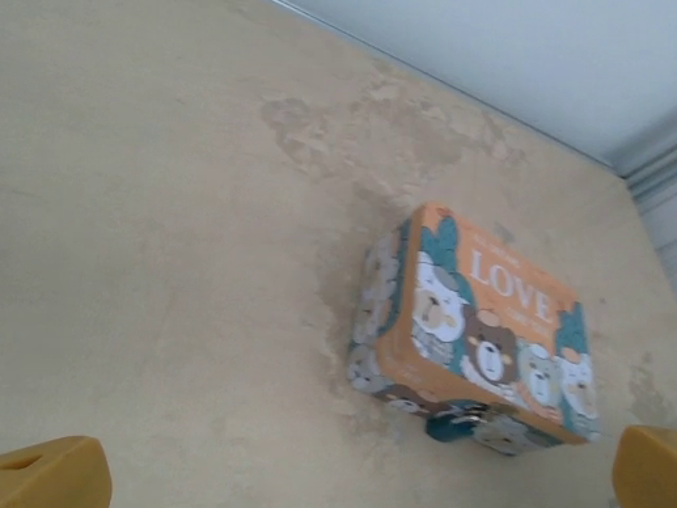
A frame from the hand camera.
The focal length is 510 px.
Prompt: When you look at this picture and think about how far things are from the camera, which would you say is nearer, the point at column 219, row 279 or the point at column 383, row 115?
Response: The point at column 219, row 279

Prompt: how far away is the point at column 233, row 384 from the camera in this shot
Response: Approximately 11.8 inches

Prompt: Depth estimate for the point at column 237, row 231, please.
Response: Approximately 13.9 inches

